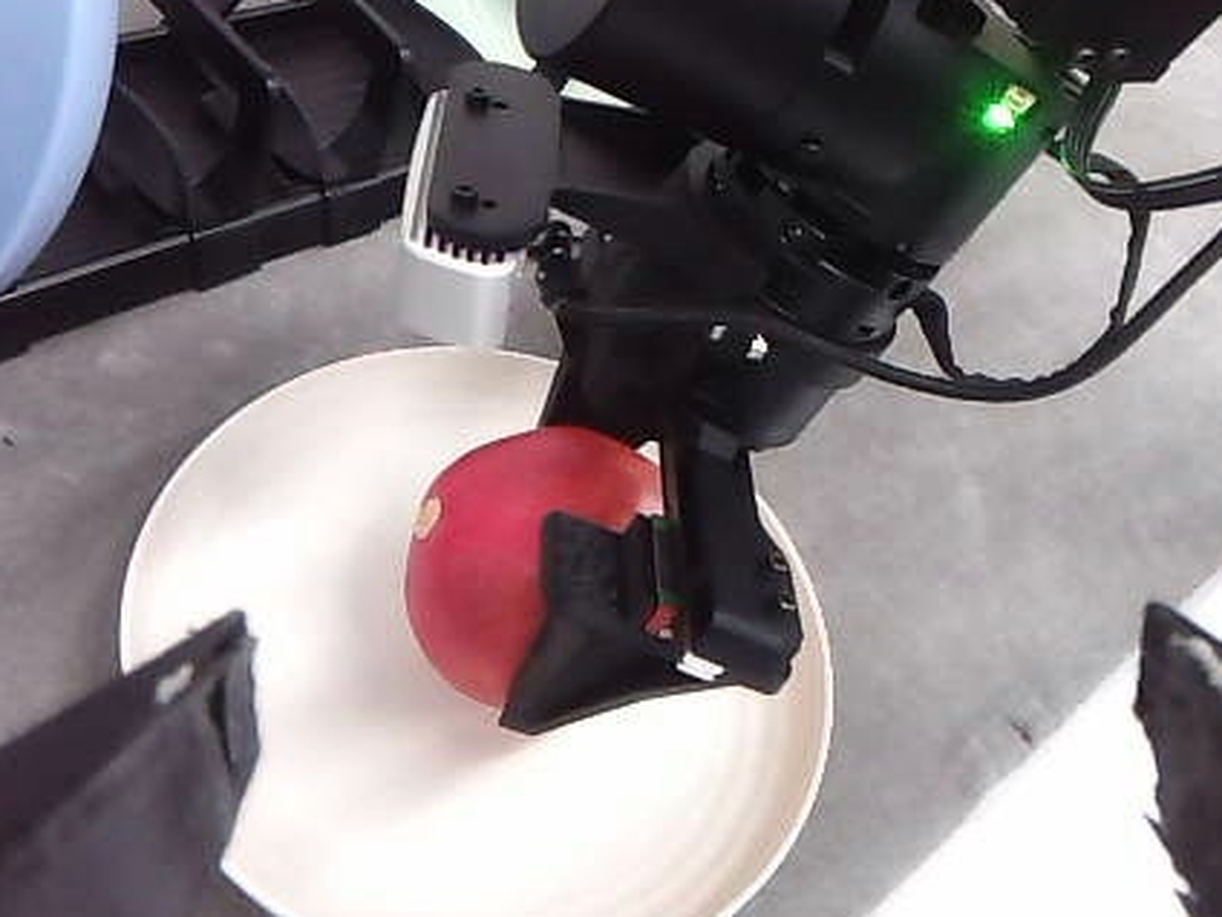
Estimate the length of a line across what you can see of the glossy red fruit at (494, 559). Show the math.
Physical size ≈ 6.7 cm
Endpoints: (424, 647), (596, 434)
Size in the image = sqrt((596 - 424)^2 + (647 - 434)^2) = 274 px
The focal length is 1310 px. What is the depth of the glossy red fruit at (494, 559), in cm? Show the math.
Depth = focal length * physical size / size in the image = 1310 * 6.7 / 274 = 32.0 cm
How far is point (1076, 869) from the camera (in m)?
0.42
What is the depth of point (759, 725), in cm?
39.7
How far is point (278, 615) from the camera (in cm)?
37.6
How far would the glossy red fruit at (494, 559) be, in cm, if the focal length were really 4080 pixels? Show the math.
Depth = focal length * physical size / size in the image = 4080 * 6.7 / 274 = 99.8 cm
